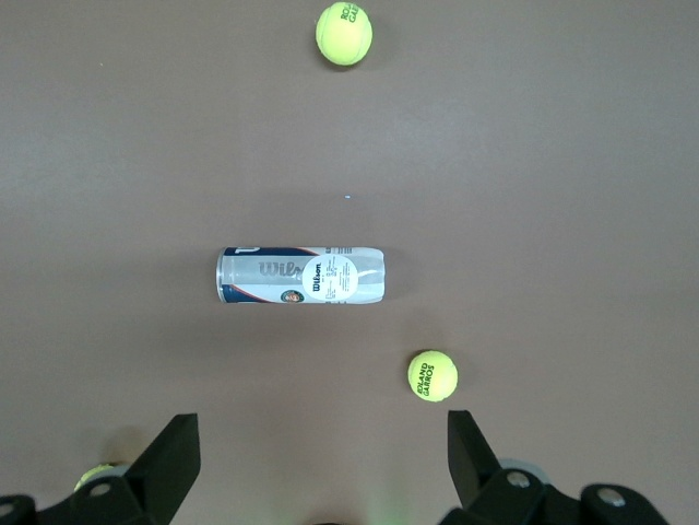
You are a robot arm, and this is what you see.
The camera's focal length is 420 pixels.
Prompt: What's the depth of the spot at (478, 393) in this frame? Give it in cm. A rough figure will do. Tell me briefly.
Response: Estimated at 63 cm.

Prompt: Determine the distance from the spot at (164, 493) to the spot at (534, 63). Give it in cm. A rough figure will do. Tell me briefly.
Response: approx 61 cm

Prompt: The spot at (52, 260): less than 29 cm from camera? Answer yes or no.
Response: No

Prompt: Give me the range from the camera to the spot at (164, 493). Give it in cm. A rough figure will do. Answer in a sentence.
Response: That's 12 cm.

